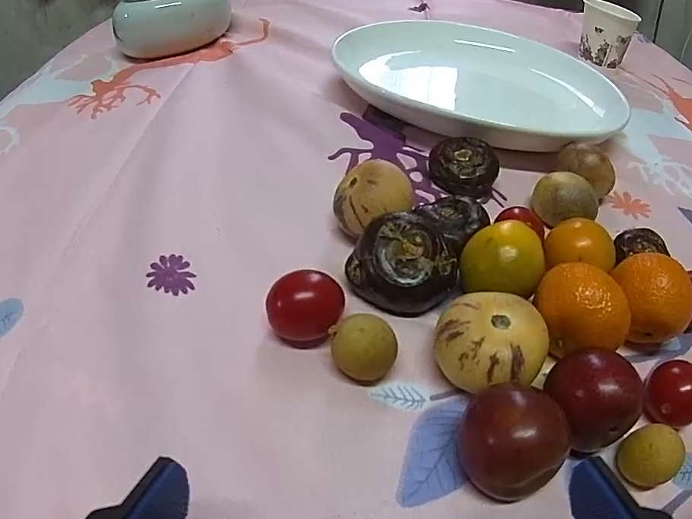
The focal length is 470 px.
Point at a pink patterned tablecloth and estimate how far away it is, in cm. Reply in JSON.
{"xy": [73, 315], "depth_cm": 19.1}
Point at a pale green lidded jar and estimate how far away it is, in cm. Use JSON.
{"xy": [172, 14], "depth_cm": 37.0}
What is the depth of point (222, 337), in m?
0.193
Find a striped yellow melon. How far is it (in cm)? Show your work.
Location: (492, 342)
Endpoints: (434, 342), (549, 342)
Size in pixels = 549 - 434 = 115 px
Real size ≈ 4.5 cm
Depth = focal length × real size / size in pixels = 470 × 4.5 / 115 = 18.4 cm
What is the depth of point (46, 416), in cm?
15.9
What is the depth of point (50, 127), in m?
0.299
